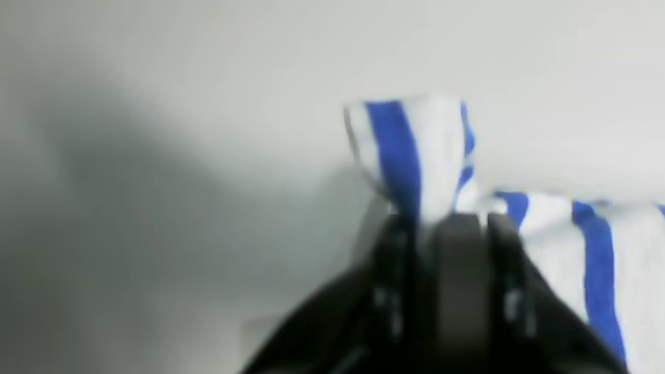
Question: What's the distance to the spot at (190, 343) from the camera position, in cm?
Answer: 23

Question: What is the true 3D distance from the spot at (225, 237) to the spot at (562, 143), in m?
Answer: 0.13

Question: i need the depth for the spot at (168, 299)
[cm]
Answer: 24

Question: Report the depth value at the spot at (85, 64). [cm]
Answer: 27

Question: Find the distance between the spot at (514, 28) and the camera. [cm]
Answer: 24

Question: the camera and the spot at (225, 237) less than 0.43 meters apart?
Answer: yes

